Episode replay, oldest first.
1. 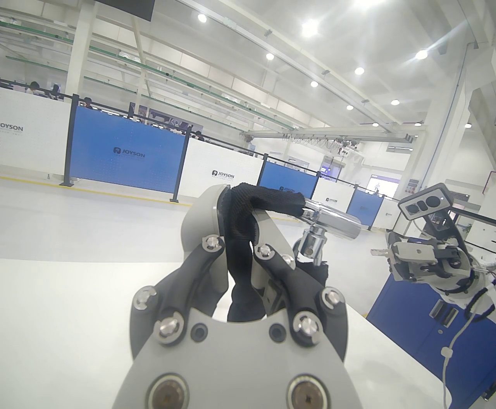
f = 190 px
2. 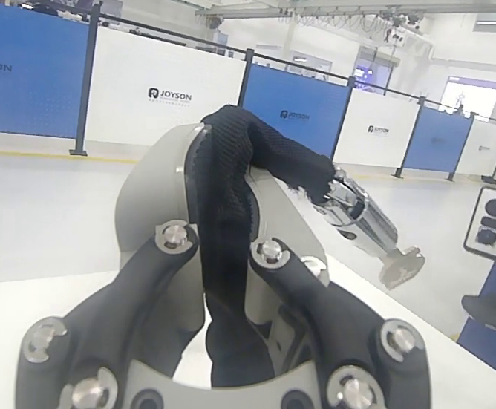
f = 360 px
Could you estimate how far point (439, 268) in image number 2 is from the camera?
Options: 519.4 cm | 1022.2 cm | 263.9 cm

263.9 cm

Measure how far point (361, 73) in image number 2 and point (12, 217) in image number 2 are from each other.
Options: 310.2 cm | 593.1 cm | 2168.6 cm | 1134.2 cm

593.1 cm

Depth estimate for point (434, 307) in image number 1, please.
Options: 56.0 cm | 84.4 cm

84.4 cm

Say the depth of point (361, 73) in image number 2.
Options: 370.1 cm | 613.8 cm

613.8 cm

